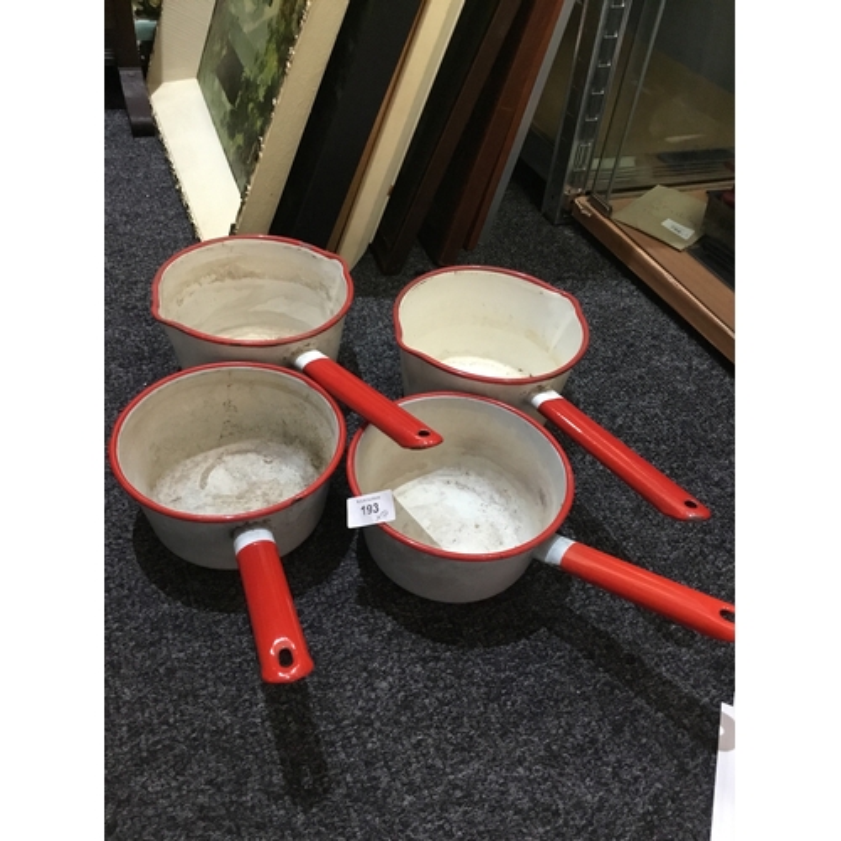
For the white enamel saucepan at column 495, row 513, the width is 0.161 m.
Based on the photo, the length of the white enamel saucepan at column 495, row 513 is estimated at 0.350 m.
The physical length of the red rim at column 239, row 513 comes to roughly 0.172 m.
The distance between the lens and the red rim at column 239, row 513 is 0.840 m.
